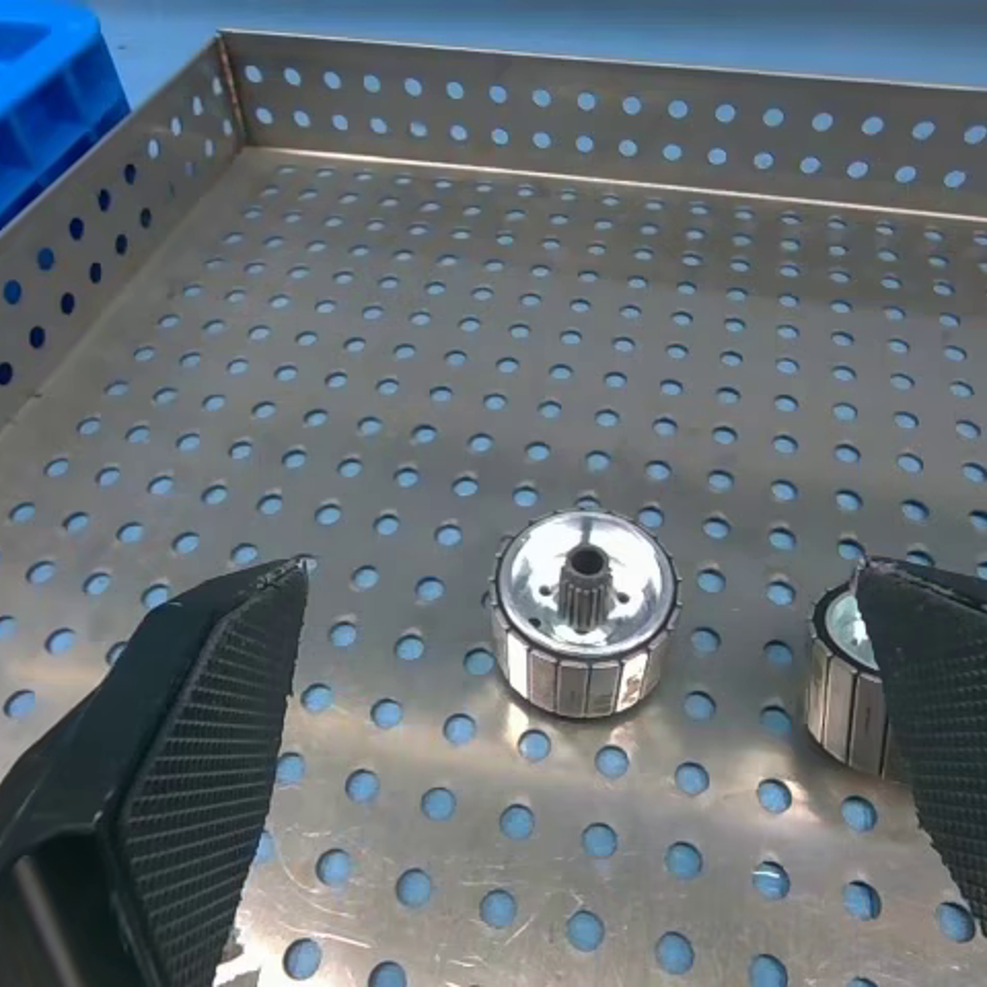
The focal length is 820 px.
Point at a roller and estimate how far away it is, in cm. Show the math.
Location: (582, 613)
Endpoints: (585, 510), (585, 716)
Size in pixels = 716 - 510 = 206 px
Actual size ≈ 4.7 cm
Distance = focal length * actual size / size in pixels = 820 * 4.7 / 206 = 18.7 cm
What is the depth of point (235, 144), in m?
0.35
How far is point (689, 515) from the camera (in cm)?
22.3
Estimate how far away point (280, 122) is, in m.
0.35
